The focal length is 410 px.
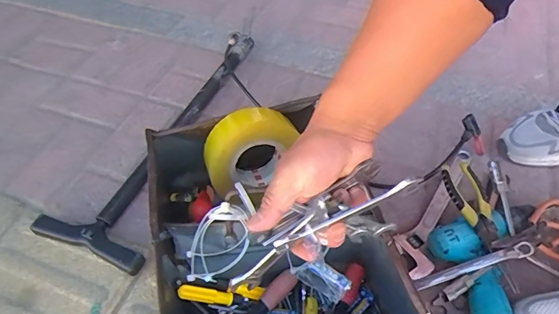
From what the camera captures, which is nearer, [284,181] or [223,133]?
[284,181]

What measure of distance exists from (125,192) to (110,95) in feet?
0.93

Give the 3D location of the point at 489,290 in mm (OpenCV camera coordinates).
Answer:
(282, 180, 544)

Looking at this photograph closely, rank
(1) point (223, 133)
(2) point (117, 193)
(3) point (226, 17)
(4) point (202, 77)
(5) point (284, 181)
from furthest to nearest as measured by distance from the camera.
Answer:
(3) point (226, 17) → (4) point (202, 77) → (2) point (117, 193) → (1) point (223, 133) → (5) point (284, 181)

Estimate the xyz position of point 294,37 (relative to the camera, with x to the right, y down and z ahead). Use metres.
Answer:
(0.036, -0.289, 0.981)

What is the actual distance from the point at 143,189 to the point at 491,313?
0.56 metres

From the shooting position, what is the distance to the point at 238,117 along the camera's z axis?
56.7cm

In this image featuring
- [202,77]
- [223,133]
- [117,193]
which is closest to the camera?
[223,133]

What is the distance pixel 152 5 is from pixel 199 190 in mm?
644

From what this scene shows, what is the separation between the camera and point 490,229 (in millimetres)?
578

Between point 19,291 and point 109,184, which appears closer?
point 19,291

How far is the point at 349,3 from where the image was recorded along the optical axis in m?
1.06

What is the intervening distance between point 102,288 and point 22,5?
0.89 meters

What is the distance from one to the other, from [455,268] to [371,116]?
0.32 m

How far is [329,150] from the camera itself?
35.8cm

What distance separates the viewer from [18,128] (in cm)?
79.0

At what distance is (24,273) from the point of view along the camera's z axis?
1.989ft

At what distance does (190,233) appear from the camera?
0.50 meters

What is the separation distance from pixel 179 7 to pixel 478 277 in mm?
936

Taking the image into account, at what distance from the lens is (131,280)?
0.60 metres

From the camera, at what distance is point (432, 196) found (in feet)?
2.30

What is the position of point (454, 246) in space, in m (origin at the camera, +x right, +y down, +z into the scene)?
(0.250, 0.128, 0.579)

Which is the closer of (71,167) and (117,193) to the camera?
(117,193)
